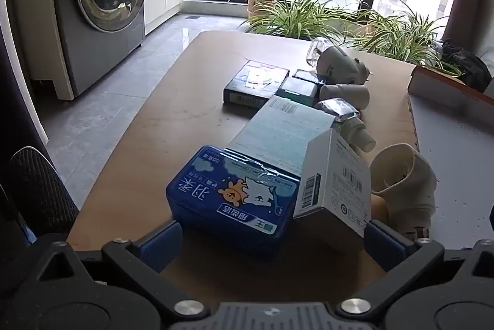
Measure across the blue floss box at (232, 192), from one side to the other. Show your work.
True size ~ 6.2 cm
Edge pixels: (215, 237), (247, 156)
Apparent size = sqrt((247 - 215)**2 + (237 - 156)**2) = 87 px
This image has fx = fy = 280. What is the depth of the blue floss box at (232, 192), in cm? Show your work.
Depth = focal length * true size / apparent size = 280 * 6.2 / 87 = 20.0 cm
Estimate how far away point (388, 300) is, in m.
0.061
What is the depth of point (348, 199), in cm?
18.1
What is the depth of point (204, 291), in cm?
16.1
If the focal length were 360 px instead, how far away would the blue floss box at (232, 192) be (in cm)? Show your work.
Depth = focal length * true size / apparent size = 360 * 6.2 / 87 = 25.7 cm
